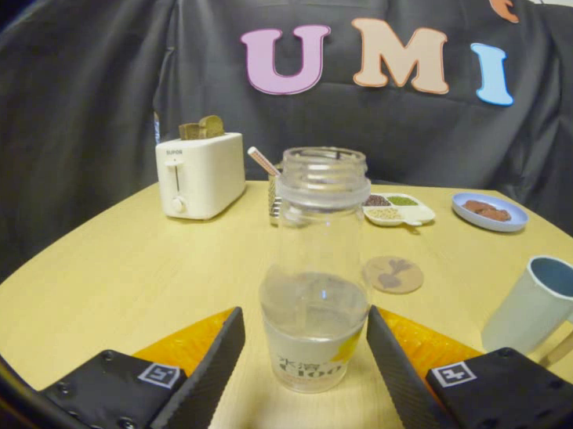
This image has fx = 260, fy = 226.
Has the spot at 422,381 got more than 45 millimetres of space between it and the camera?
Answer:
yep
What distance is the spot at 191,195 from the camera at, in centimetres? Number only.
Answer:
44.0
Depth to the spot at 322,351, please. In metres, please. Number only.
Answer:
0.118
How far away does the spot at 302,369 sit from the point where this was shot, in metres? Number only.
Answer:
0.131
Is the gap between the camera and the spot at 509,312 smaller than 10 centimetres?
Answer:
nope
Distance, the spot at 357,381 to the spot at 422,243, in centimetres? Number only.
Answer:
28.6
